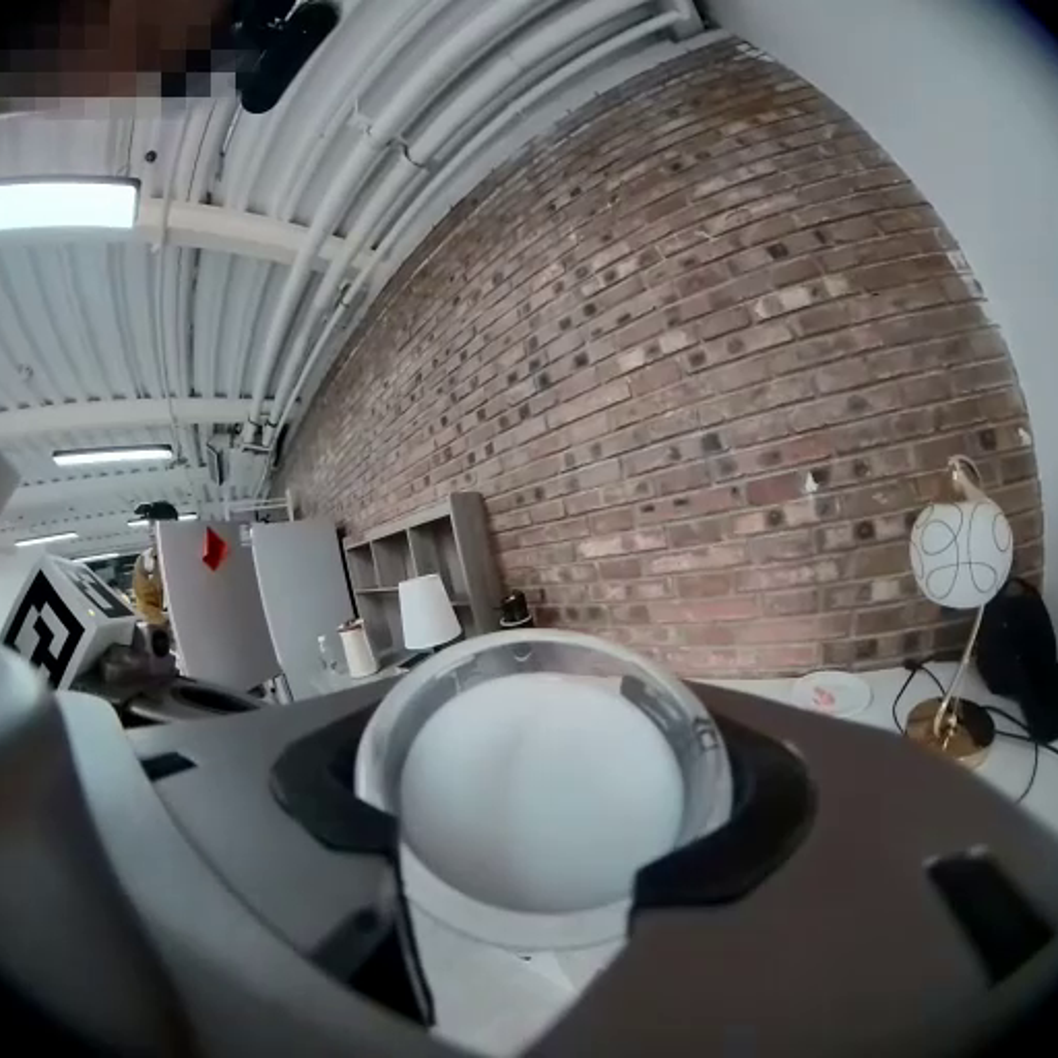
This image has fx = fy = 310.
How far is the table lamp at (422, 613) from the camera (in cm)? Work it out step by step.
Physical size ≈ 13.7 cm
Edge pixels: (402, 620), (451, 604)
Size in pixels = sqrt((451 - 402)^2 + (620 - 604)^2) = 52 px
Distance = focal length * physical size / size in pixels = 310 * 13.7 / 52 = 81.7 cm
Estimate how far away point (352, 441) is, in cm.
161.8
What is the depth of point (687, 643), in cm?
65.8
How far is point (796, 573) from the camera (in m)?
0.505
